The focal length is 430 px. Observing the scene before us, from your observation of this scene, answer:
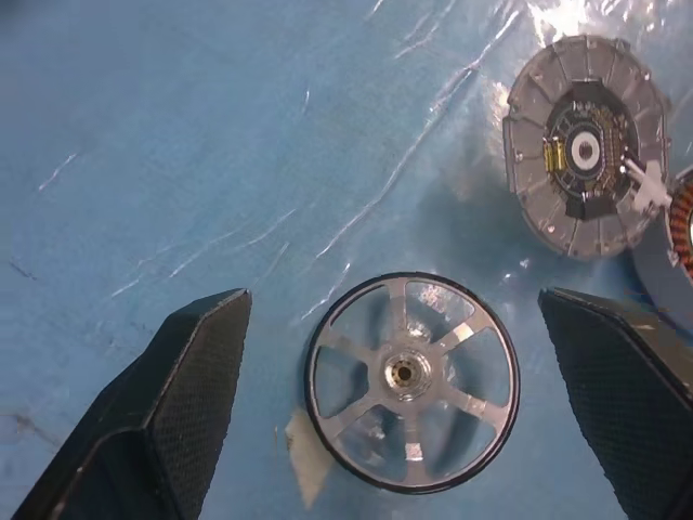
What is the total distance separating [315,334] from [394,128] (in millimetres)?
126

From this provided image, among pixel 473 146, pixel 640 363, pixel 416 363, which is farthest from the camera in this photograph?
pixel 473 146

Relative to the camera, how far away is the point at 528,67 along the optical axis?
0.581ft

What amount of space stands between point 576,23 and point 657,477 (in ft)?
0.935

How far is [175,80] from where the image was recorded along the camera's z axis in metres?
0.240

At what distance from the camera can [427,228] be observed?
219 millimetres

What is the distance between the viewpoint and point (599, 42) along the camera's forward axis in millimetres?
175

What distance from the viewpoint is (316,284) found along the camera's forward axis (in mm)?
206

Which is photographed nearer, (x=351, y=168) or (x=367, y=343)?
(x=367, y=343)

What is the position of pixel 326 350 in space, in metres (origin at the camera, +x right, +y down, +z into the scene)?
(-0.009, 0.038, 0.187)

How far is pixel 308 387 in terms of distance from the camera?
6.94 inches

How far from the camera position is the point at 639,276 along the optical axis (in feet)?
0.659

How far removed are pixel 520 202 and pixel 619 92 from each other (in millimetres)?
71

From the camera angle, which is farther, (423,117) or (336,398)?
(423,117)

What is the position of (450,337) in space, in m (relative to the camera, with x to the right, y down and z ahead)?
(0.042, 0.030, 0.171)

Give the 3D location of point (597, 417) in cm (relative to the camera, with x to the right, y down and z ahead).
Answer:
(4.7, 2.9, 7.9)

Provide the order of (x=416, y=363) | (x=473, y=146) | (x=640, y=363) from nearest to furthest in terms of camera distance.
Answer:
(x=640, y=363) → (x=416, y=363) → (x=473, y=146)

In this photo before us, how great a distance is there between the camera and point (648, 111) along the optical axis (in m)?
0.187

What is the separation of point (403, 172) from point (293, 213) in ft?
0.206

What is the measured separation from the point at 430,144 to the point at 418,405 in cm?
14.1

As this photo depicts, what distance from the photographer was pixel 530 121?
179mm

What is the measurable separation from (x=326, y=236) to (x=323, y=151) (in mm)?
50
